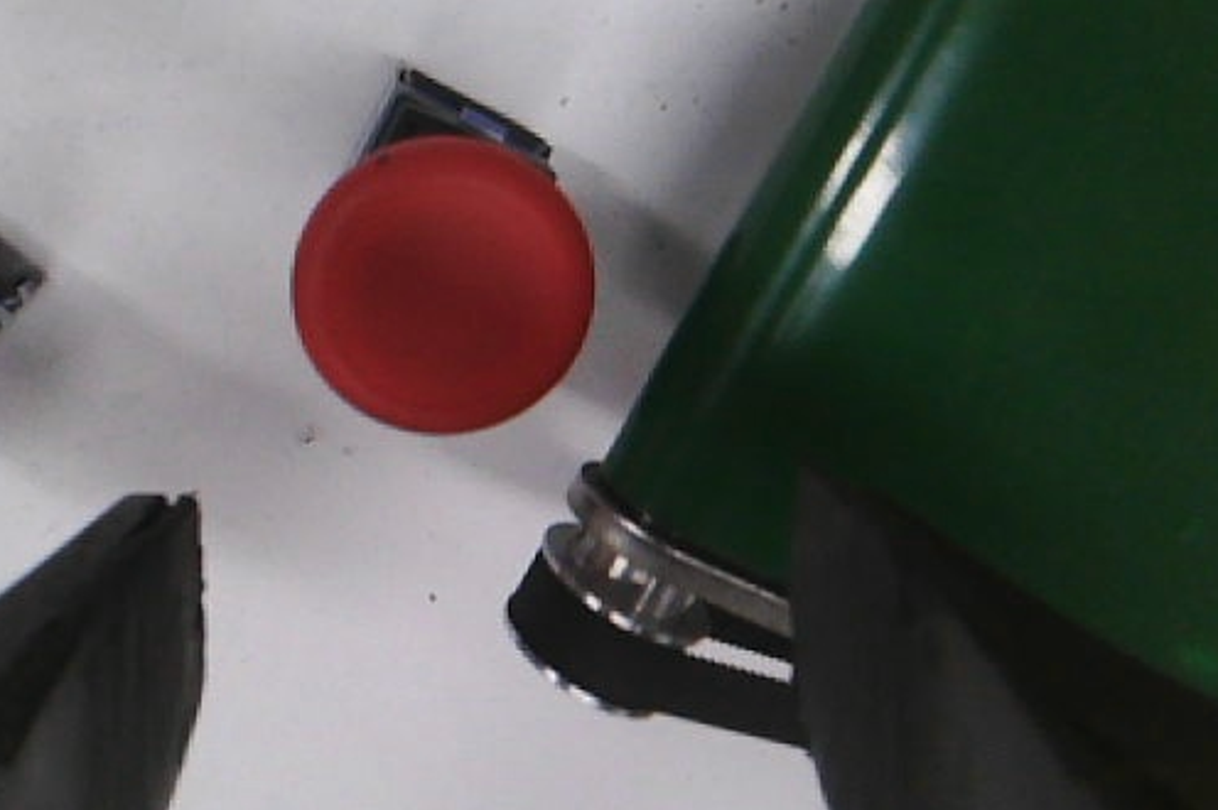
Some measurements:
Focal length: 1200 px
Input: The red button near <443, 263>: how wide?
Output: 0.038 metres
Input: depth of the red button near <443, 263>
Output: 0.149 metres
